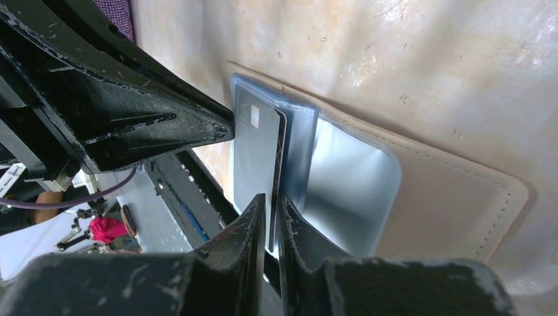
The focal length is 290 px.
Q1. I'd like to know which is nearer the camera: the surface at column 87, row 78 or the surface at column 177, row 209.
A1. surface at column 87, row 78

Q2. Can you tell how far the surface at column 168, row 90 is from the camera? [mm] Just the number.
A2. 151

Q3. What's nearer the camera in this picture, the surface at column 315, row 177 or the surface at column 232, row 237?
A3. surface at column 232, row 237

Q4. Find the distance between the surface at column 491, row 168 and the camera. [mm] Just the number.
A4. 83

